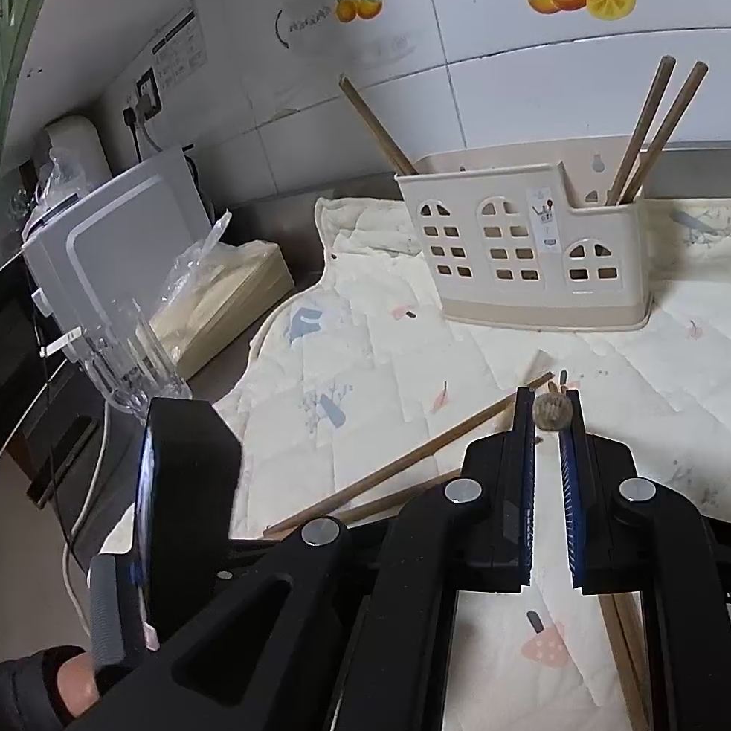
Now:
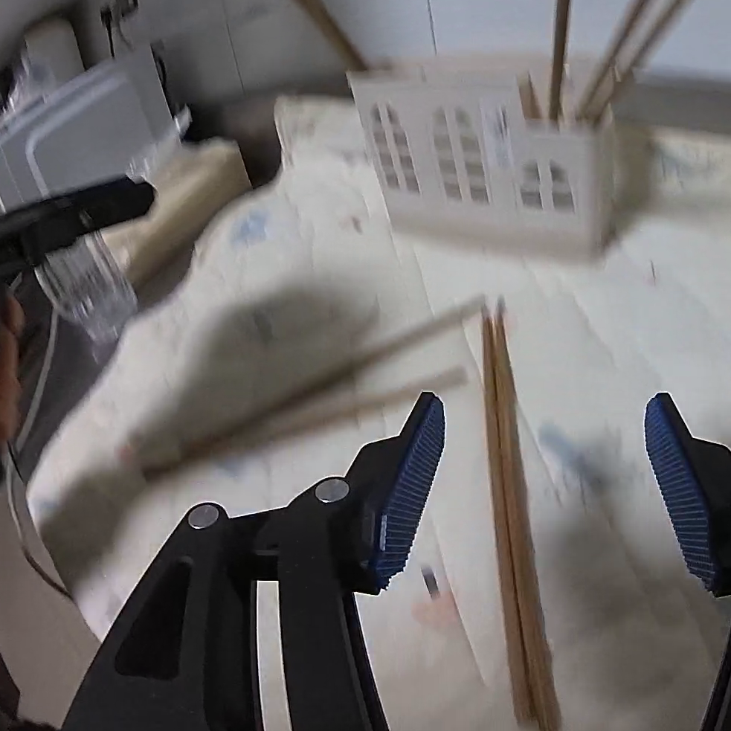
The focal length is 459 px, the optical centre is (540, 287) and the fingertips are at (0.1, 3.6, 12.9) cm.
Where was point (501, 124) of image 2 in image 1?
[547, 209]
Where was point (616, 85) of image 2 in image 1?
[646, 162]
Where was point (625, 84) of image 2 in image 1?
[652, 159]
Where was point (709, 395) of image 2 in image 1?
out of view
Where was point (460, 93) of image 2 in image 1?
[506, 184]
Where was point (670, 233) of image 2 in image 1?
[703, 290]
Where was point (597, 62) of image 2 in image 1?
[629, 143]
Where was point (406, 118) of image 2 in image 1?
[456, 211]
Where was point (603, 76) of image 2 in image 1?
[635, 155]
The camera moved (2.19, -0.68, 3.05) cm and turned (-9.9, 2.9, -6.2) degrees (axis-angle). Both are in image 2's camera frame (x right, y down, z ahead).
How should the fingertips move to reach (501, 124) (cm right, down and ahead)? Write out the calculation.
Same point in image 1: (547, 209)
Lens distortion: small
With the camera's turn undone = (547, 209) rotated by (9.9, -2.9, 6.2) degrees = (537, 124)
Shift in x = 537 - 501 = 36 px
Pixels from centre = 537 - 540 = -3 px
Depth = (focal length * move right - pixels from centre * move ahead) / shift = (459 * 2.19 - (-3) * 3.05) / 36 = (1005.21 - (-9.15)) / 36 = 1014.36 / 36 = 28.2 cm
Right of the camera ~ -2.5 cm
Down from the camera ~ -10.5 cm
Offset = (right, down, depth) - fingertips = (-2.5, -10.5, 28.2) - (0.1, 3.6, 12.9) = (-2.6, -14.1, 15.3) cm
If I closed now, would that point be between the fingertips? no
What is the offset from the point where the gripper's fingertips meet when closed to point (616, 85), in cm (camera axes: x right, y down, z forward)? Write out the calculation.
Same point in image 1: (646, 162)
Lens distortion: significant, but it mostly cancels in the depth
With the camera's turn undone = (646, 162) rotated by (9.9, -2.9, 6.2) degrees = (646, 86)
Shift in x = 646 - 616 = 30 px
Pixels from centre = 646 - 540 = 106 px
Depth = (focal length * move right - pixels from centre * move ahead) / shift = (459 * 2.19 - 106 * 3.05) / 30 = (1005.21 - 323.3) / 30 = 681.91 / 30 = 22.7 cm
Right of the camera ~ 4.1 cm
Down from the camera ~ -10.8 cm
Offset = (right, down, depth) - fingertips = (4.1, -10.8, 22.7) - (0.1, 3.6, 12.9) = (4.0, -14.4, 9.8) cm
If I closed now, would that point be between the fingertips? no
